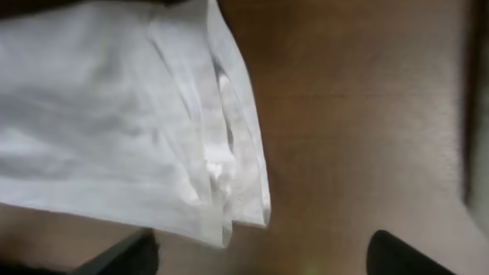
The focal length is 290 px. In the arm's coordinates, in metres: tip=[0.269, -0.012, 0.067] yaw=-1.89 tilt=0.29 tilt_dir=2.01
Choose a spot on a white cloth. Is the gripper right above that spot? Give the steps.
White cloth: pixel (120, 134)
Where the gripper would land: (294, 117)
Offset right in the picture ≈ -0.109 m
Offset up in the picture ≈ -0.023 m
Picture right, in the arm's axes = (cos(yaw), sin(yaw)) = (cos(-1.89), sin(-1.89)) = (-0.314, -0.949)
Picture up, in the arm's axes = (-sin(yaw), cos(yaw)) = (0.949, -0.314)
Move = offset right * picture right + offset up * picture up = -0.109 * (-0.314, -0.949) + (-0.023) * (0.949, -0.314) = (0.012, 0.111) m
New position = tip + move = (0.269, -0.012) + (0.012, 0.111) = (0.281, 0.099) m
Length of the move = sqrt(0.012^2 + 0.111^2) = 0.112 m
Lined up (within 0.02 m)? 0.112 >= 0.02, so no
